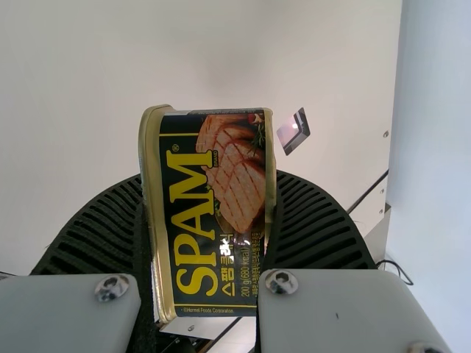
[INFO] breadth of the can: 4.6 cm
